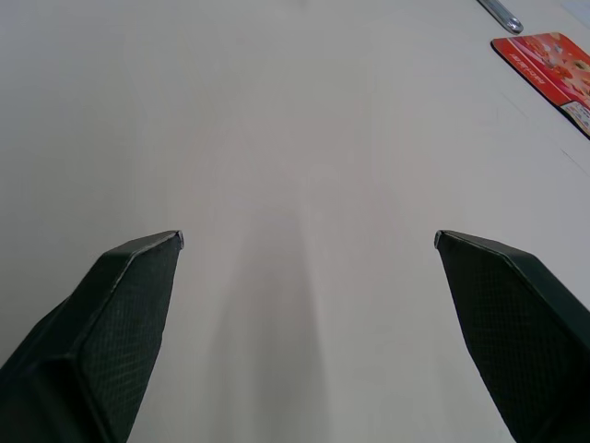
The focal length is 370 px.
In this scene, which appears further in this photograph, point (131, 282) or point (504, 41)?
point (504, 41)

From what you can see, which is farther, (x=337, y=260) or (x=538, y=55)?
(x=538, y=55)

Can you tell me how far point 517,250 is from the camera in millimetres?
72

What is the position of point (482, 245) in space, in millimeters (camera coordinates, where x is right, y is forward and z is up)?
(42, 77, -6)

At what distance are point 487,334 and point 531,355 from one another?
1.2 centimetres

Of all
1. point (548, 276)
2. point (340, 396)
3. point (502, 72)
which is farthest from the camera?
point (502, 72)

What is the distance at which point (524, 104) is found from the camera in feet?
1.14

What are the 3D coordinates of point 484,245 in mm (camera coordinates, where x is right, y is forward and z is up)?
(42, 77, -6)

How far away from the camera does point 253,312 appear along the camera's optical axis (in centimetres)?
13.8

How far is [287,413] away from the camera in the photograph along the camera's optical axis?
0.12 meters

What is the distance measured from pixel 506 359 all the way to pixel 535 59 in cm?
45.3

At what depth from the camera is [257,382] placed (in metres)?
0.12

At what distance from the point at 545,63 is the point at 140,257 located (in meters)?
0.49

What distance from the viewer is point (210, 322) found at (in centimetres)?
12.9

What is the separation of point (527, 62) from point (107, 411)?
0.48 m

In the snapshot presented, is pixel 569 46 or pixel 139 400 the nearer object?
pixel 139 400

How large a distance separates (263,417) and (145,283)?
0.237 feet

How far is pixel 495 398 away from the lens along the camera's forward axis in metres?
0.07

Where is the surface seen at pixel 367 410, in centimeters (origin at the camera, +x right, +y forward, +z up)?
(2.8, 13.0, -7.0)

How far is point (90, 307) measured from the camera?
0.06 meters

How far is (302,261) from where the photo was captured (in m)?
0.16

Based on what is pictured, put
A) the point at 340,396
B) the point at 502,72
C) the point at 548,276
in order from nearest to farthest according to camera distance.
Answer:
the point at 548,276, the point at 340,396, the point at 502,72

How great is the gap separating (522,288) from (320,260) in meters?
0.10
